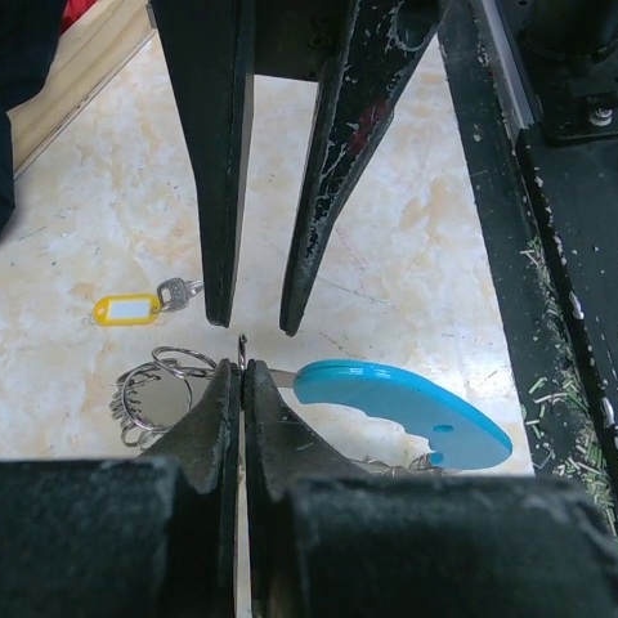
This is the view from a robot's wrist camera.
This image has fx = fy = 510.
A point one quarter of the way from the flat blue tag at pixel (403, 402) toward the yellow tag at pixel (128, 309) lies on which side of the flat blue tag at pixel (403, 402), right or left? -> left
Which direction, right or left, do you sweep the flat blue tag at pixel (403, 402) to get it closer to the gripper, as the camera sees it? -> left
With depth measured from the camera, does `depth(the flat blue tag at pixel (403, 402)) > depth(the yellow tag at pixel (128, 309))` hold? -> no
